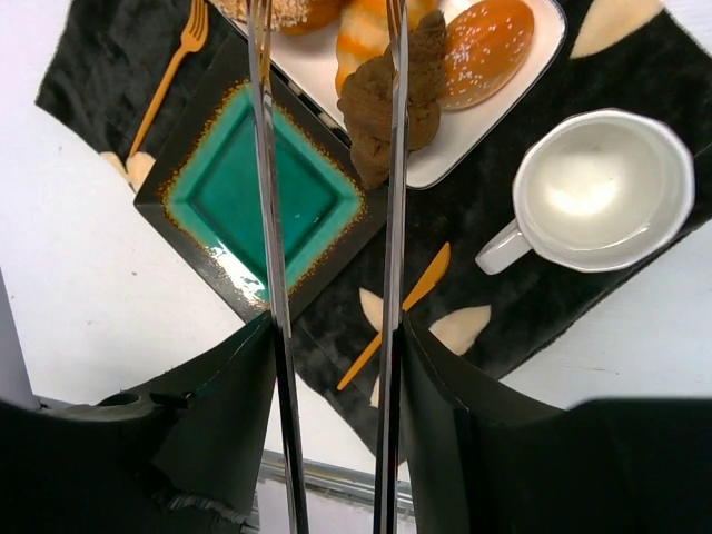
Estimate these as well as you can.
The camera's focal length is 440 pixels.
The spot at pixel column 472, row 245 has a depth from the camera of 0.35m.
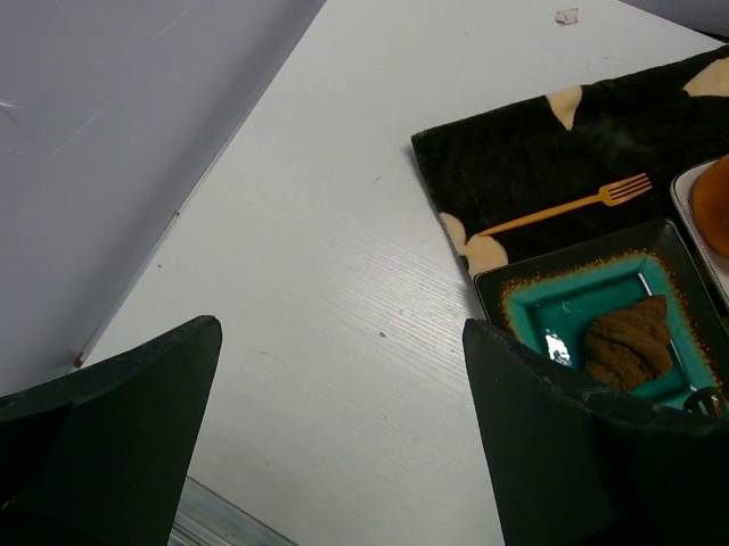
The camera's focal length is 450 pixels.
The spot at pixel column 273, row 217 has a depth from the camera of 0.49m.
